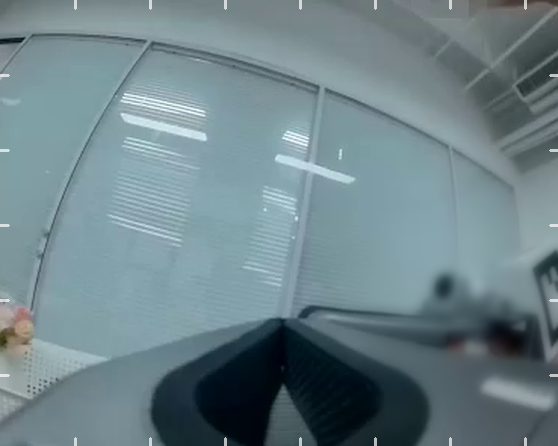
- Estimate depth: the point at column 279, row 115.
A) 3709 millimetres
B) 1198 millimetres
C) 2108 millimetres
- B
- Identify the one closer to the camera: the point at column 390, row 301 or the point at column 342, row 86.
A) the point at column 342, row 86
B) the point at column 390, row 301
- B
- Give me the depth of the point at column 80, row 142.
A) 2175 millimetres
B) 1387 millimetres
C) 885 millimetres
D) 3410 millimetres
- C
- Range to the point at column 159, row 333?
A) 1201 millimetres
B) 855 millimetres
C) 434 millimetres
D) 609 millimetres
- B
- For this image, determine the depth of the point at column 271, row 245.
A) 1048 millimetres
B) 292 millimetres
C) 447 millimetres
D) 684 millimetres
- A
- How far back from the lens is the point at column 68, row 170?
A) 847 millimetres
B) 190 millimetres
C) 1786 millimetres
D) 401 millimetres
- A
